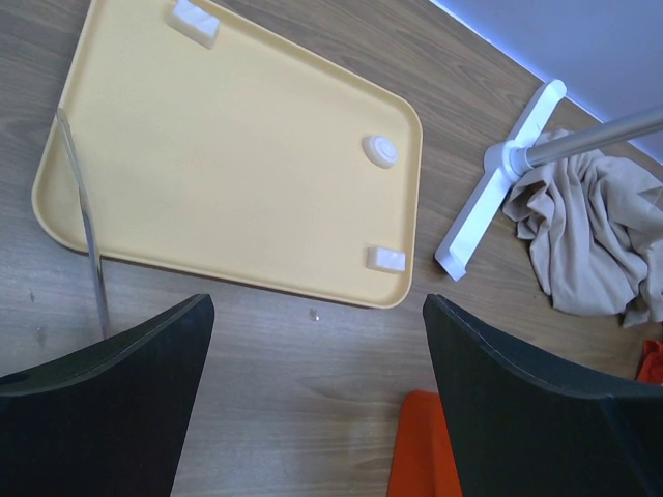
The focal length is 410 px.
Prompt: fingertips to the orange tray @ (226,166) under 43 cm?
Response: Yes.

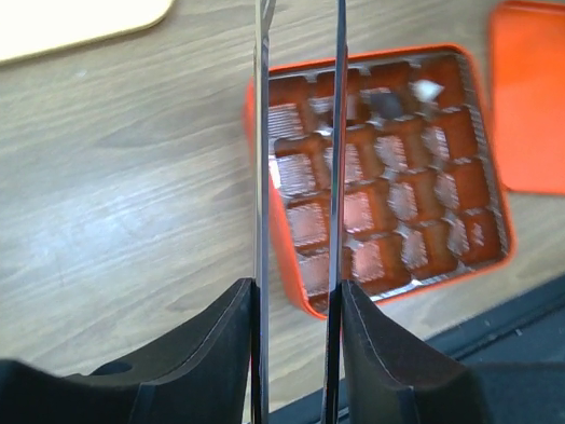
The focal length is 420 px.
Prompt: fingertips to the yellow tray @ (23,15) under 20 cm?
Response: No.

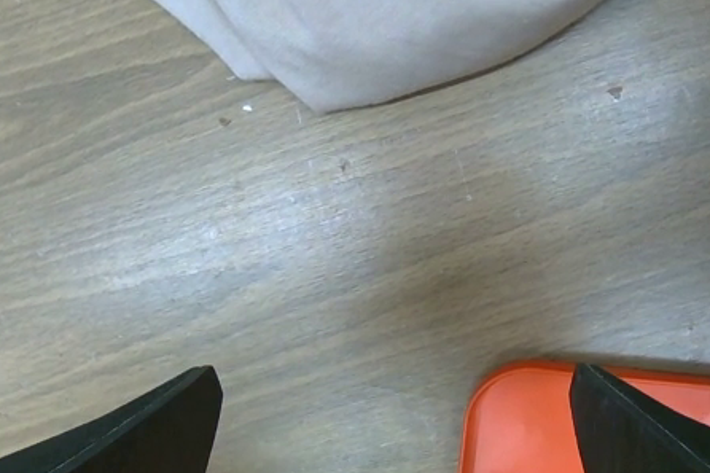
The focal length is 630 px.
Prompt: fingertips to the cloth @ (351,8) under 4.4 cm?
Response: No.

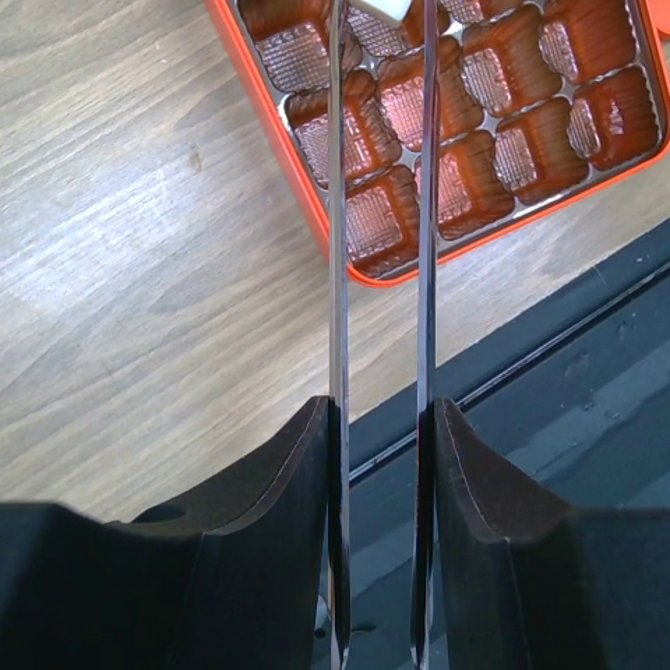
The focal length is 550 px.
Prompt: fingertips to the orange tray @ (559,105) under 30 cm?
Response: Yes.

